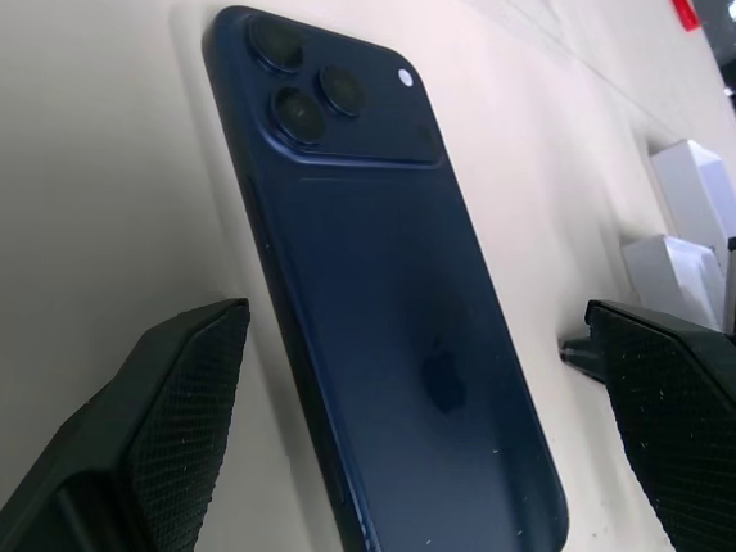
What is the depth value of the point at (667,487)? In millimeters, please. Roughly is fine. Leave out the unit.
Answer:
75
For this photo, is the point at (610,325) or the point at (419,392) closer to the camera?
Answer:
point at (610,325)
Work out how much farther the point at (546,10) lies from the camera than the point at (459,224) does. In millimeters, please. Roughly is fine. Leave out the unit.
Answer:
140
